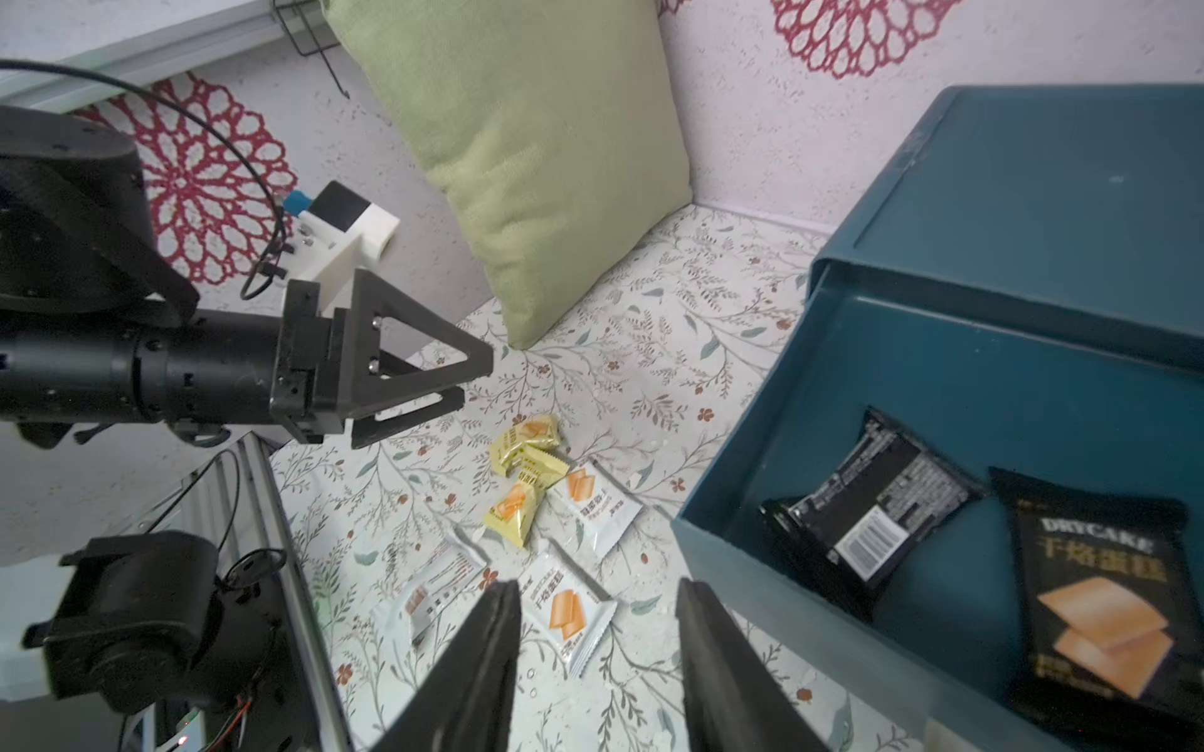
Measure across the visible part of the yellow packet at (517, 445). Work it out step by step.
Actual span ≈ 8.1 cm
Opposite edges: (490, 461), (557, 423)
Span in pixels = √((557 - 490)² + (461 - 423)²) = 77 px
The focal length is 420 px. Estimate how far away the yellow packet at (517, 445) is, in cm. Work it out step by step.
Distance from the camera = focal length · actual span / span in pixels = 420 · 8.1 / 77 = 44.2 cm
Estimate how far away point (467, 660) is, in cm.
7.0
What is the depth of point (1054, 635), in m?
0.141
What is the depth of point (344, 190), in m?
0.258
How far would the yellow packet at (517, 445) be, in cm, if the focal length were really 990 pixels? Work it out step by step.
Distance from the camera = focal length · actual span / span in pixels = 990 · 8.1 / 77 = 104.1 cm
